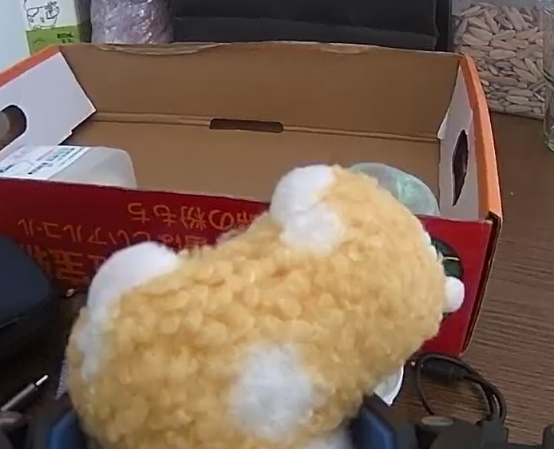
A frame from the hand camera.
The range offset of point column 373, row 147 beyond the yellow plush @ column 251, row 336 is 32.6 centimetres.
The camera is separated from point column 411, row 400 by 22.7 centimetres.
The camera's distance to point column 225, row 400 comes out to 9.9 centimetres.
